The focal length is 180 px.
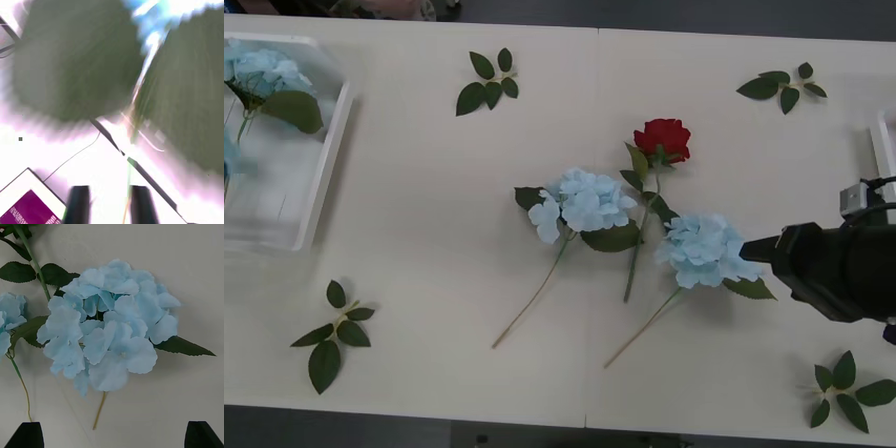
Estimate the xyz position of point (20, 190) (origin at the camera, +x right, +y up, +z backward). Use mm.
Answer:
(-626, -539, -1272)

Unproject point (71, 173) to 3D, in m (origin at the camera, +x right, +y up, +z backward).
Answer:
(-0.319, -0.487, -1.474)

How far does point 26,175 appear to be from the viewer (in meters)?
1.343

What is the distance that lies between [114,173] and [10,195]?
2.460ft

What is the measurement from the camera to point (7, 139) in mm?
1486

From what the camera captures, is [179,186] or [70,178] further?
[70,178]

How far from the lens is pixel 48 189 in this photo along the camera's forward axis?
1311 mm

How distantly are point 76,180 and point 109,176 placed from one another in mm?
265

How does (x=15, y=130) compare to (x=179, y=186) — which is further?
(x=15, y=130)

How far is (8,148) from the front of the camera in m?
1.458

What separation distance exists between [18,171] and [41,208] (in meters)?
0.350

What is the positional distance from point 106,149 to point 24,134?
705 mm

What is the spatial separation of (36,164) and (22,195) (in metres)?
0.245

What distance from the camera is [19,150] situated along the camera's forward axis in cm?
147.5

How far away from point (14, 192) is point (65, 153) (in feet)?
1.451

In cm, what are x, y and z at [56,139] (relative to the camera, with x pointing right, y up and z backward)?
(-47.7, -23.6, -158.0)

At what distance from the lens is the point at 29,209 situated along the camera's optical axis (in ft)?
3.980

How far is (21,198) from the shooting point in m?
1.243

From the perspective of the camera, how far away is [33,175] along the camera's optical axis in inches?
53.23

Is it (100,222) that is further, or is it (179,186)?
(100,222)

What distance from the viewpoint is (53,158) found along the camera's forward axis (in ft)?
4.945
